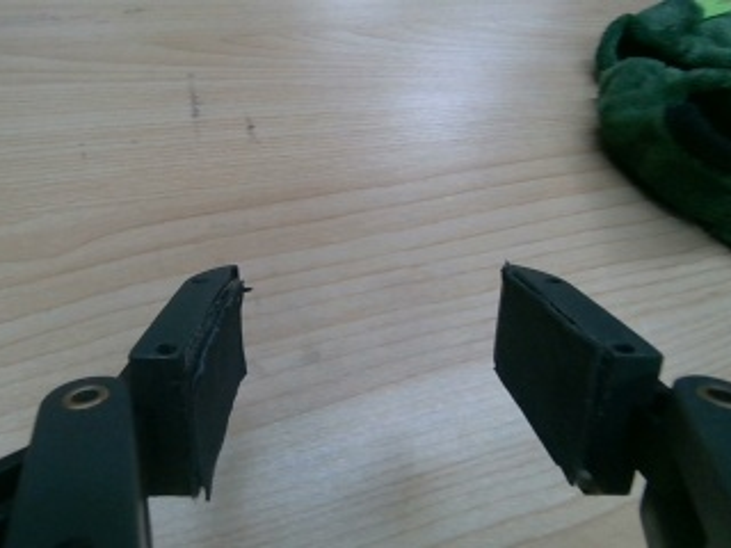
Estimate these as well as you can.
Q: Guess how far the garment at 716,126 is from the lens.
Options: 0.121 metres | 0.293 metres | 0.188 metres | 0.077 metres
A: 0.188 metres
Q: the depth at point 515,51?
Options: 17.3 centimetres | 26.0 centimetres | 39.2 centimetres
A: 26.0 centimetres
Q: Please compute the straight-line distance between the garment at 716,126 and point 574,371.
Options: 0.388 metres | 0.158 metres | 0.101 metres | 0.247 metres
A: 0.158 metres
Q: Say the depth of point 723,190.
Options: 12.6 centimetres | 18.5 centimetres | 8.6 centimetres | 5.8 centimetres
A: 18.5 centimetres
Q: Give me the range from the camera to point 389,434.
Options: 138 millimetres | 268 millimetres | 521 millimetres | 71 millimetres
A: 138 millimetres
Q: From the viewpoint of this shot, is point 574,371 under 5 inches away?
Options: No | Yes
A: Yes
